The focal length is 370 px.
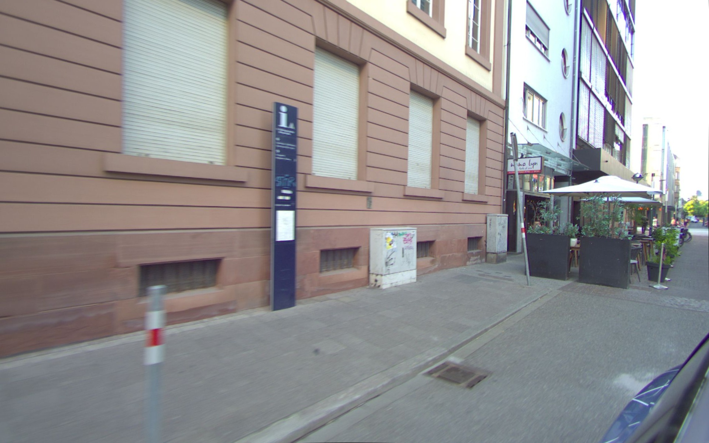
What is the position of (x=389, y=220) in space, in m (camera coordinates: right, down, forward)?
(0.80, 0.07, 7.45)

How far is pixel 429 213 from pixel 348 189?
9.09 feet

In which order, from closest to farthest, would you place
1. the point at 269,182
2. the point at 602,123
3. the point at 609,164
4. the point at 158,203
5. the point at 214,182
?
the point at 158,203 → the point at 214,182 → the point at 269,182 → the point at 609,164 → the point at 602,123

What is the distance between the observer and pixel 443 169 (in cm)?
895

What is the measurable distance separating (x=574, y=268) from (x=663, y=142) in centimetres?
6751

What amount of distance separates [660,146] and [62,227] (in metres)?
77.6

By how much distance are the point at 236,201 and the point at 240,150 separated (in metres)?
0.67

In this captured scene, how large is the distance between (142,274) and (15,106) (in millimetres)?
1989

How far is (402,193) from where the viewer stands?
305 inches

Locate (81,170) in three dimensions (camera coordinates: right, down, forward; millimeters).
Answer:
(-2714, -454, 3705)

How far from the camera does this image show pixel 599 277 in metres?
7.89

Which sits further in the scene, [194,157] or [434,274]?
[434,274]

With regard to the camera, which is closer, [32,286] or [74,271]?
[32,286]

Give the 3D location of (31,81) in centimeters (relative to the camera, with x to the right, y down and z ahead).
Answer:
(-299, -123, 344)

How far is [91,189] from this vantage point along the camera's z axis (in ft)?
12.4

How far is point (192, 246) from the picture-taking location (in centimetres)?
450

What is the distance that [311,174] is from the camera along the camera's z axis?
230 inches

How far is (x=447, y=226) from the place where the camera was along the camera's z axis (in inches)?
356

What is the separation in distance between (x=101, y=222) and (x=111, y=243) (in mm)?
237

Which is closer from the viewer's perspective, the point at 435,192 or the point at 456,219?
the point at 435,192

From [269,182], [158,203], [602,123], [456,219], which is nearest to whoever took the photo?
[158,203]

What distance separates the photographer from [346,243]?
6472 mm

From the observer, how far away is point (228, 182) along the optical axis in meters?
4.87
